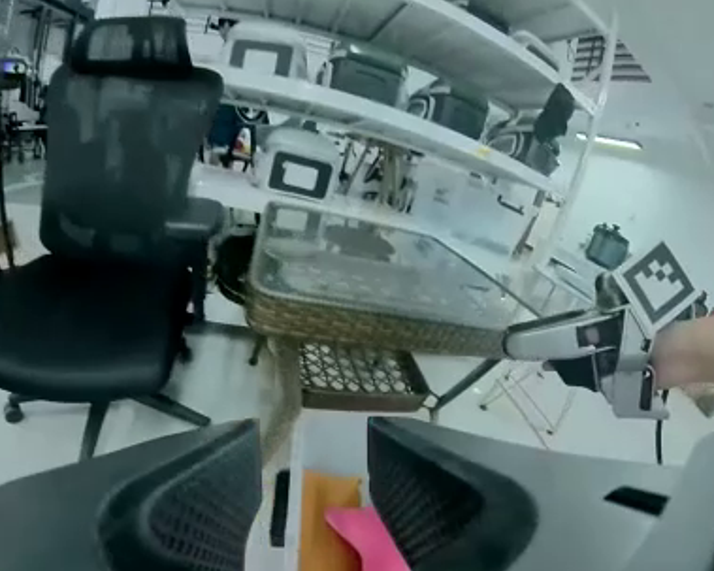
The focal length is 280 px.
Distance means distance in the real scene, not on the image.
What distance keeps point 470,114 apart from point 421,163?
563mm

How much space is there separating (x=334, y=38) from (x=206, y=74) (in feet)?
2.78

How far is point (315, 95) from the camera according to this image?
30.07 inches

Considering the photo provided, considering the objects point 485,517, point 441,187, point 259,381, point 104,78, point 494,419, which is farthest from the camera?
point 441,187

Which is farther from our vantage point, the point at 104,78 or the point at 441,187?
the point at 441,187

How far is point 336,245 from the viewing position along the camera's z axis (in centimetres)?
64.8

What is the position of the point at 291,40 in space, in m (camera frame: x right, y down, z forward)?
(-0.203, -0.871, 0.797)

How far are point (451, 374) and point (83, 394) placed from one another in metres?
1.49

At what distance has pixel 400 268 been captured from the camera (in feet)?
2.04

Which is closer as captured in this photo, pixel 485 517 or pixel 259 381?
pixel 485 517

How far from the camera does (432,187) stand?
4.968 ft

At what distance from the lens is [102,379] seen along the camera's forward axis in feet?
1.16

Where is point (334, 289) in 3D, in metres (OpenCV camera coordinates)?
(-0.035, 0.006, 0.441)

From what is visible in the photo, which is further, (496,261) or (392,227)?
(496,261)

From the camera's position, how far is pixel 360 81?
0.90m

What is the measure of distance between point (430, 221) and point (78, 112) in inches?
61.02

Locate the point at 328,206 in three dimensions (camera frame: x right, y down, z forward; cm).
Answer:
(-10.5, -30.5, 106.3)

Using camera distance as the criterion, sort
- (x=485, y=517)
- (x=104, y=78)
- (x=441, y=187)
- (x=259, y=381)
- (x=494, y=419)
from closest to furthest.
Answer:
(x=485, y=517), (x=104, y=78), (x=259, y=381), (x=494, y=419), (x=441, y=187)

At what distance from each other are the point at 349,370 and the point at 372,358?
0.340 ft

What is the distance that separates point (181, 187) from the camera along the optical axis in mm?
644

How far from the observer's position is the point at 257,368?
1.08 metres

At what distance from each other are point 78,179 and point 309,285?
0.72 m

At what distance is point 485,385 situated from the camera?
145.2 cm
